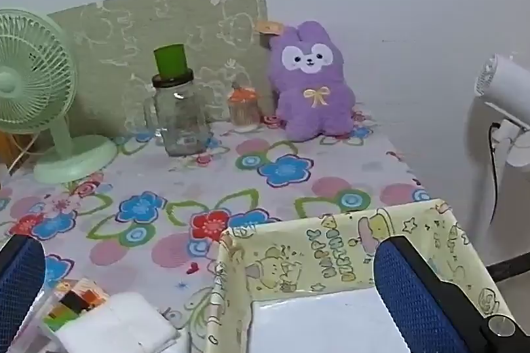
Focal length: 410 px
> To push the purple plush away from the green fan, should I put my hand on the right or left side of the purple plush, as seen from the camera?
left
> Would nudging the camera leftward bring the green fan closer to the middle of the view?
yes
